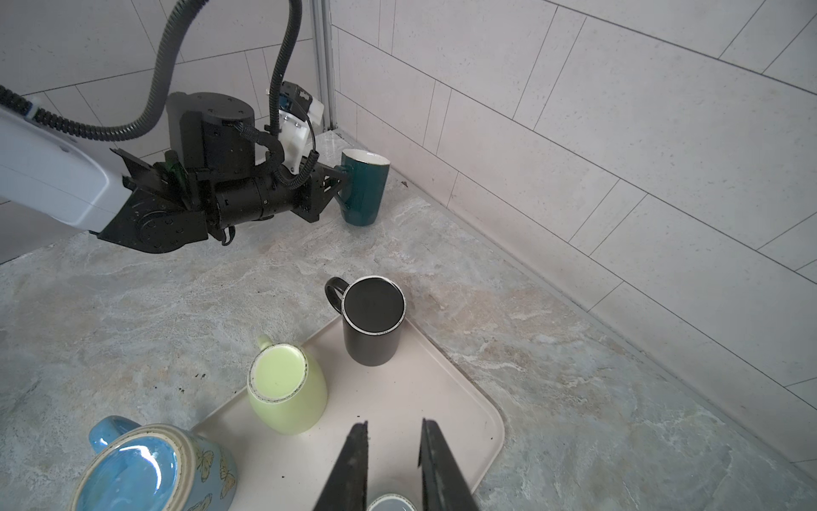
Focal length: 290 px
**So is the blue mug near (157, 469) left of the fingers, or right of them?**
Easy: left.

**Quick one: lateral offset from the jaws to the black mug near (370, 302)?**
Roughly 0.026 metres to the left.

**How big is the gap between the gripper tips and the tray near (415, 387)?**
I estimate 0.317 metres.

**Determine the left-right offset of the handle near (115, 424) from the fingertips.**
Estimate: 0.250 metres to the left.

**Specify the displacement of the fingertips to the teal mug near (364, 165), resolved along the gripper's left-right, up-down and forward-back axes.**
To get to the teal mug near (364, 165): 0.042 metres to the left, 0.027 metres up and 0.423 metres forward.

**According to the camera on the gripper, do we move up or down to point at the blue mug near (157, 469)?**
The gripper should go down.

**how far do the fingers have to go forward to get to the blue mug near (157, 469)**
That'd be 0.079 metres.

